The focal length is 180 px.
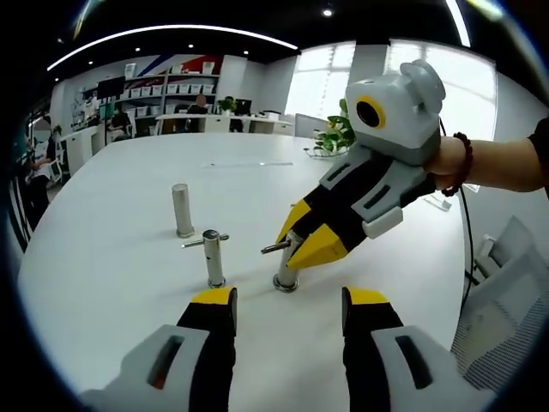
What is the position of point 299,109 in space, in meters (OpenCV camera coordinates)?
(0.332, -2.327, 3.782)

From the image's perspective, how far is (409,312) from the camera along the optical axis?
15.5cm

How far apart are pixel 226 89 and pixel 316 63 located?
2635 mm

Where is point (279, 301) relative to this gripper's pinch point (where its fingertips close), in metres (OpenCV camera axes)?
(-0.010, 0.030, 0.042)

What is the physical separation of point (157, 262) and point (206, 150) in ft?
1.624

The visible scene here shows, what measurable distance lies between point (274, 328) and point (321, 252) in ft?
0.258

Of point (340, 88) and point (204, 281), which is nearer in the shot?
point (204, 281)

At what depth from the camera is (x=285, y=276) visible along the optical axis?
0.537 feet

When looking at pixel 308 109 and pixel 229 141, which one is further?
pixel 308 109

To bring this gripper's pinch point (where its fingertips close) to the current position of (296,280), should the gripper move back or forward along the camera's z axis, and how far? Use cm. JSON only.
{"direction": "forward", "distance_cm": 5.7}

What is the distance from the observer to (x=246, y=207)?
0.966 ft

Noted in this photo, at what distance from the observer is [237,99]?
3.205 meters

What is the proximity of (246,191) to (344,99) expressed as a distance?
2.372 feet

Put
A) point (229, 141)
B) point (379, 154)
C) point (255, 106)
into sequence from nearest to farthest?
point (379, 154) < point (229, 141) < point (255, 106)

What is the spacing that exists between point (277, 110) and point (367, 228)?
5.102 meters

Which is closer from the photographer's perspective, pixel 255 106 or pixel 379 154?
pixel 379 154

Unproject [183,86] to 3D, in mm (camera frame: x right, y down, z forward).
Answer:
(-2734, -3280, 3439)

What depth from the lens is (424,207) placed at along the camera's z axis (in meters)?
0.531

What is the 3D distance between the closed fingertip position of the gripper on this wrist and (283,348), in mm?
55

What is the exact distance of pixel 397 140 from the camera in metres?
0.106

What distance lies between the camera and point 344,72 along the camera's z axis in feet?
8.524

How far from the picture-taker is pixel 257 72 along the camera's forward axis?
449.8 cm

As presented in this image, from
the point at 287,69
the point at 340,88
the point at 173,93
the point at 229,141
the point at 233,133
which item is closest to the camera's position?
the point at 229,141

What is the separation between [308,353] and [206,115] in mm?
3199

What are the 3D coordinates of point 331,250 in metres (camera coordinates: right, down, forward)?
(0.034, 0.030, 0.129)

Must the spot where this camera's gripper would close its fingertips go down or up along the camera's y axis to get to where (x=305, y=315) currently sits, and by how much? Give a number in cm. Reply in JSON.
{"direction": "down", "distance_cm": 4.1}

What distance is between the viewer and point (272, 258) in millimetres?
207
